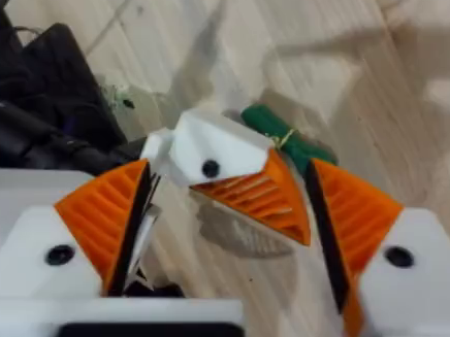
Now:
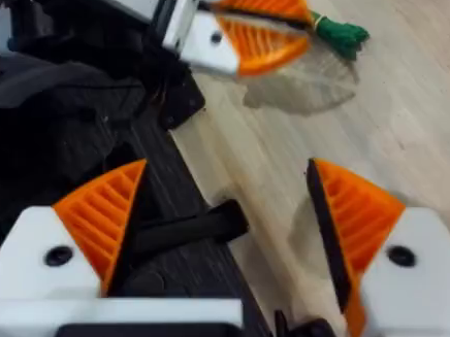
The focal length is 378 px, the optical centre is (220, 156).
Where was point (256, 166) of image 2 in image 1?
[200, 258]
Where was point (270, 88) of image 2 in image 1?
hidden
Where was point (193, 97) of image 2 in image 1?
hidden
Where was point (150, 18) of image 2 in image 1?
hidden
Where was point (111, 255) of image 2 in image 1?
on the gripper
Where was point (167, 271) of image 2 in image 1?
hidden
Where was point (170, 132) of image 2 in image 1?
hidden
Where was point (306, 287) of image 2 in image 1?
out of view
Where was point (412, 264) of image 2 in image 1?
on the gripper
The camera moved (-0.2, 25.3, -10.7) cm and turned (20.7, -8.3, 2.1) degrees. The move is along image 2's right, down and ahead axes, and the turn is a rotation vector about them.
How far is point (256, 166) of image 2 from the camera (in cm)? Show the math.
Same point in image 1: (200, 258)
Lens distortion: small
With the camera's turn undone = (200, 258) rotated by (-20.7, 8.3, -2.1) degrees = (264, 429)
Shift in y = 429 - 166 = 263 px
Pixels from centre = 429 - 156 = 273 px
Depth = (focal length * move down - pixels from centre * move ahead) / shift = (378 * 25.3 - 273 * (-10.7)) / 263 = (9563.4 - (-2921.1)) / 263 = 12484.5 / 263 = 47.5 cm
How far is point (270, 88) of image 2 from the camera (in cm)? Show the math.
Same point in image 1: hidden, so can't triangulate
Depth by eye: about 47.1 cm
